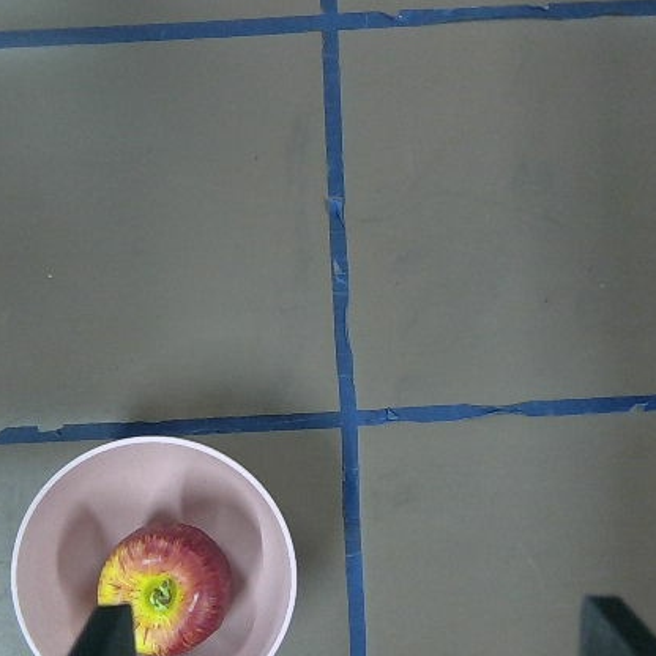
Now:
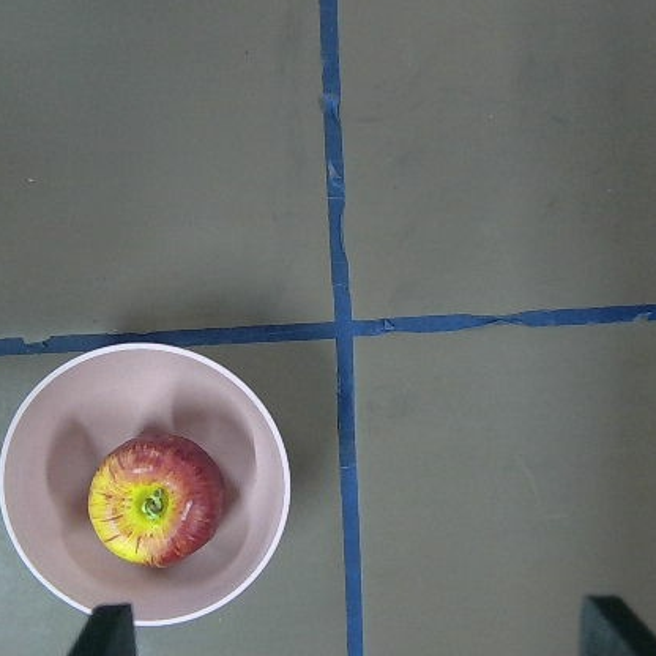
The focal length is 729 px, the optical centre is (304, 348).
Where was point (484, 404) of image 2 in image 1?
[487, 492]
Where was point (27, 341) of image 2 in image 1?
[41, 429]
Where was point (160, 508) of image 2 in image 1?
[168, 599]
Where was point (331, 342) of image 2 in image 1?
[337, 432]
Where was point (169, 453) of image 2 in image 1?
[178, 543]
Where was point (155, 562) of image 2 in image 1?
[162, 653]
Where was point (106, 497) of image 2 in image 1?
[115, 588]
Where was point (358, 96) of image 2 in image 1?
[362, 199]
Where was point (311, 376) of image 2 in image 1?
[317, 464]
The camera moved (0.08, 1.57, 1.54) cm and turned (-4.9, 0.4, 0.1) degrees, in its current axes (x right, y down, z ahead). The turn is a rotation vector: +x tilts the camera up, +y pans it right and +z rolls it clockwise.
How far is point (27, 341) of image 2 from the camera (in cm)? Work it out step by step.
Match in image 1: (41, 429)
Lens distortion: small
With the camera's turn undone = (41, 429) rotated by (4.9, -0.4, -0.1) degrees = (37, 367)
Parallax in y = 367 - 341 = 26 px
Pixels from centre = 367 - 348 = 19 px
Depth = (focal length · move down - pixels from centre · move ahead) / parallax = (729 · 1.57 - 19 · 1.54) / 26 = (1144.53 - 29.26) / 26 = 1115.27 / 26 = 42.9 cm
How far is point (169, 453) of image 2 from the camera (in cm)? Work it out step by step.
Match in image 1: (178, 543)
Lens distortion: small
With the camera's turn undone = (178, 543) rotated by (4.9, -0.4, -0.1) degrees = (175, 478)
Parallax in y = 478 - 453 = 25 px
Pixels from centre = 478 - 348 = 130 px
Depth = (focal length · move down - pixels from centre · move ahead) / parallax = (729 · 1.57 - 130 · 1.54) / 25 = (1144.53 - 200.2) / 25 = 944.33 / 25 = 37.8 cm
